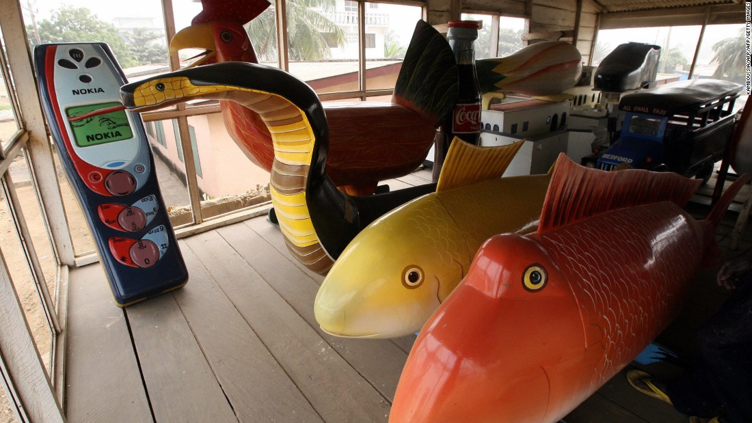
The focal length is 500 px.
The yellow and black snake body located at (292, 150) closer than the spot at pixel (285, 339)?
Yes

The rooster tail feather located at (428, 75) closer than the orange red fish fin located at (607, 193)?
No

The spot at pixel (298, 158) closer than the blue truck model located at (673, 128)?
Yes

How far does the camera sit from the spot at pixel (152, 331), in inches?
About 113.9 in

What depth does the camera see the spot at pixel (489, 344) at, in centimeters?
About 153.2 cm

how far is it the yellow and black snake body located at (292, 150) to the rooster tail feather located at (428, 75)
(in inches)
About 50.5 in

